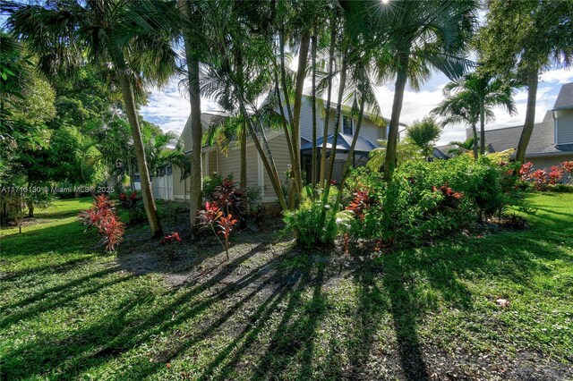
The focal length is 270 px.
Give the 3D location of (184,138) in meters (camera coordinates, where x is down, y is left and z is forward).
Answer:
(-3.61, 7.01, 18.42)

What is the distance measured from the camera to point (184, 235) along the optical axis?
7773 millimetres

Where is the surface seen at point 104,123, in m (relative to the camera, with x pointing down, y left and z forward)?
(-2.91, 7.95, 11.66)

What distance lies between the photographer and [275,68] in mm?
5973

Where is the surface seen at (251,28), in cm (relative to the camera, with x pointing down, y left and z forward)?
(-381, 83, 626)

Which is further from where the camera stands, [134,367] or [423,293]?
[423,293]

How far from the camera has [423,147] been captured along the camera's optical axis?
1777cm

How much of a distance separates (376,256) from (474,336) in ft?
8.38

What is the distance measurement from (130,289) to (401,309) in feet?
12.7

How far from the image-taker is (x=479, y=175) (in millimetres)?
6086

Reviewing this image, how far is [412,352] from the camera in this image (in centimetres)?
238

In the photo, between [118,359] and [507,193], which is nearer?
[118,359]

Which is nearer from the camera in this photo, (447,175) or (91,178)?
(447,175)

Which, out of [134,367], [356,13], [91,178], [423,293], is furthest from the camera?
[91,178]

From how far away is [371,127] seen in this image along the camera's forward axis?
1853cm

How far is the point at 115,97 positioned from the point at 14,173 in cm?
569

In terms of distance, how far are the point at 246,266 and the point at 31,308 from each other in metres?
3.02

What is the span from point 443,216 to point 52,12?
9200mm

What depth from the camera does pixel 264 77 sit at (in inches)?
249

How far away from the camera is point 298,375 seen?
2.18m

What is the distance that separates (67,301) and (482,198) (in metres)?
8.31

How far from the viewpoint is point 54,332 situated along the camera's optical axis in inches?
117

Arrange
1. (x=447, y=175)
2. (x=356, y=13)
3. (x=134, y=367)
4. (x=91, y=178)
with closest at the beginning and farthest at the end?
(x=134, y=367) < (x=356, y=13) < (x=447, y=175) < (x=91, y=178)
